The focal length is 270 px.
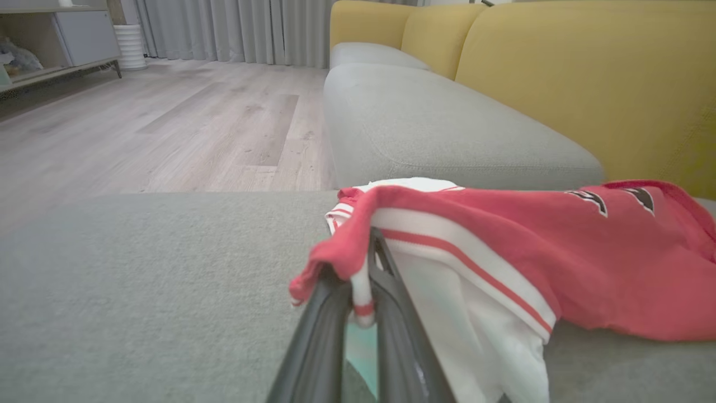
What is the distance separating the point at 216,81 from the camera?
2.190 m

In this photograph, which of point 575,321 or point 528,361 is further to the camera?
point 575,321

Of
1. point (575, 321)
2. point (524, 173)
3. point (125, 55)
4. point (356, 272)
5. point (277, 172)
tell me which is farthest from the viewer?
point (125, 55)

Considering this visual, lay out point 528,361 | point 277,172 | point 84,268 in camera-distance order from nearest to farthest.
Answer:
1. point 528,361
2. point 84,268
3. point 277,172

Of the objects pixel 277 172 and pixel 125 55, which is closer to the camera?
pixel 277 172

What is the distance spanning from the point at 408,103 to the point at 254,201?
21.57 inches

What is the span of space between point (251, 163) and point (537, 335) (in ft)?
3.793

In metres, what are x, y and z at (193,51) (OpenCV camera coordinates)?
(-1.777, -1.746, 2.864)

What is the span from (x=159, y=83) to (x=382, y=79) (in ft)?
6.507

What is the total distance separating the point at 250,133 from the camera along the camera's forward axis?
1.376 meters

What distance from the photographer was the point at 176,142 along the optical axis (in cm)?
122.4

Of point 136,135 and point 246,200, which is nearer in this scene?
point 246,200

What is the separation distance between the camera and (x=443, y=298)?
0.422ft

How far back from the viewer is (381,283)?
0.082 meters

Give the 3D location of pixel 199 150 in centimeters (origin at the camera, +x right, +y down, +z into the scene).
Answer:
(-69.2, -27.8, 118.2)

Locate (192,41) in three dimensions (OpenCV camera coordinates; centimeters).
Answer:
(-175.9, -182.9, 280.8)

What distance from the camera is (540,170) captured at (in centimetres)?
54.5

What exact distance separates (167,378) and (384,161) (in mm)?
448

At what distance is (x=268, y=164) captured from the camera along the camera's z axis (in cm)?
112.9

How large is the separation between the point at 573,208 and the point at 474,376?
0.364 feet

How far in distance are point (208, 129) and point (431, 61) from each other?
52.50 inches

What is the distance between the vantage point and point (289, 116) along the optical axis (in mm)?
1645

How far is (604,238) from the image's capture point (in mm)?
173
